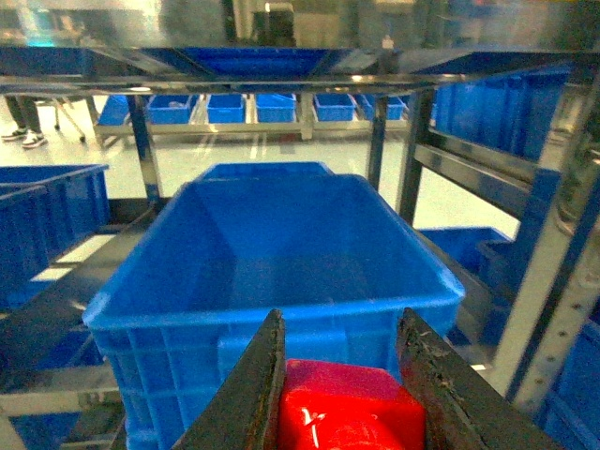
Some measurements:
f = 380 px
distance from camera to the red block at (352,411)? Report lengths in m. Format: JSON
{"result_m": 0.074}
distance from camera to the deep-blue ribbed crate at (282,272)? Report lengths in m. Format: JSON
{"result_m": 0.705}
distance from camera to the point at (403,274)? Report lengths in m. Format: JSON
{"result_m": 0.463}
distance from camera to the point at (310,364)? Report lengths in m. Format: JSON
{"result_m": 0.093}
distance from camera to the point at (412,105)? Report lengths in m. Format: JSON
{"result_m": 1.032}
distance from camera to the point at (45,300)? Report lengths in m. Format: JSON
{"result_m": 0.571}
